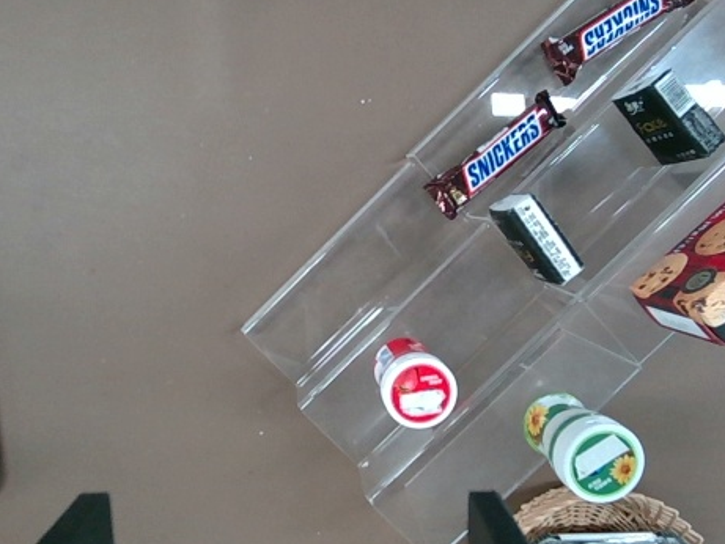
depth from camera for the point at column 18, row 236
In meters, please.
0.569 metres
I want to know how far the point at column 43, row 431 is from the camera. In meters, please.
0.590 metres
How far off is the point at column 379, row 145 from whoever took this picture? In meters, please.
0.591 metres
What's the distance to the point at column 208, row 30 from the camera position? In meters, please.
0.565 metres
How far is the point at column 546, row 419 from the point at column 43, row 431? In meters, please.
0.464 metres
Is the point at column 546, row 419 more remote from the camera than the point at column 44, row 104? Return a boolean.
false
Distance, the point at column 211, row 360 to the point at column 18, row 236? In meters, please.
0.212 metres
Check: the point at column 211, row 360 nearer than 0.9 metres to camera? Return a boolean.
true
